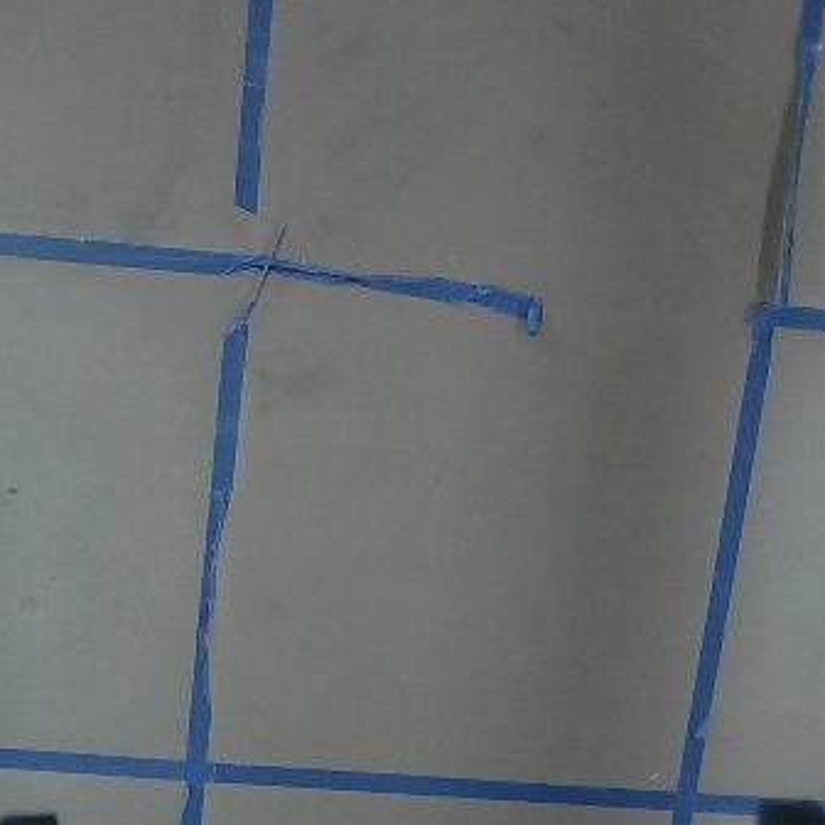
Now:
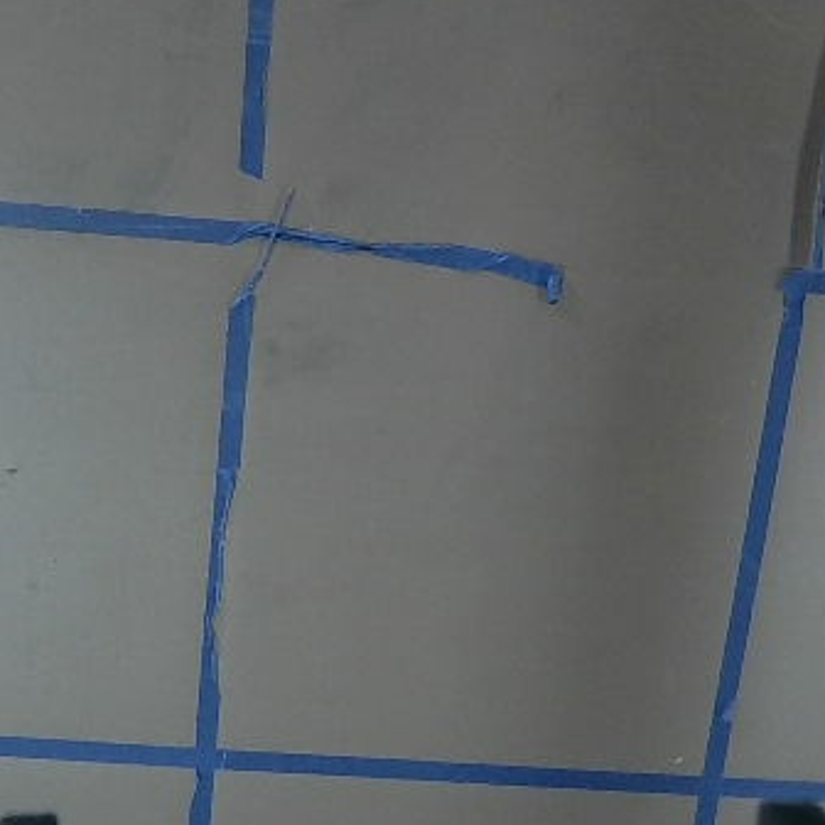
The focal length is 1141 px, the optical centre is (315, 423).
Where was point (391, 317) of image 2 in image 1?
[378, 347]
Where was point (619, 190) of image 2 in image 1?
[596, 227]
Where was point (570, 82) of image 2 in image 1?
[549, 125]
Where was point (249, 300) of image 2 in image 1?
[243, 329]
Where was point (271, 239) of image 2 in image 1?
[264, 271]
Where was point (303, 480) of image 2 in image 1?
[293, 501]
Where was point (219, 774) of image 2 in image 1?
[210, 787]
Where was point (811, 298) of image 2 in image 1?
[778, 331]
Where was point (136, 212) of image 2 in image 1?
[135, 244]
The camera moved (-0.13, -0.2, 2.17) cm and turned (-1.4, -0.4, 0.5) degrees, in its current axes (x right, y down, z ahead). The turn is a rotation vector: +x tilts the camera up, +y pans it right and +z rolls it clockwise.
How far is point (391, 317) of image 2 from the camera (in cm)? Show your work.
In image 1: (378, 347)
Lens distortion: small
Without the rotation = (378, 347) rotated by (1.4, 0.4, -0.5) degrees = (385, 318)
Shift in x = 385 - 391 = -6 px, too small to triangulate
Depth ≈ 48.7 cm
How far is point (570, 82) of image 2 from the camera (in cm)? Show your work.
In image 1: (549, 125)
Lens distortion: small
Without the rotation = (549, 125) rotated by (1.4, 0.4, -0.5) degrees = (556, 92)
Shift in x = 556 - 570 = -14 px
Pixels from centre = 556 - 315 = 241 px
Depth = (focal length · move right - pixels from centre · move ahead) / shift = (1141 · (-0.13) - 241 · 2.17) / (-14) = (-148.33 - 522.97) / (-14) = -671.3 / (-14) = 47.9 cm
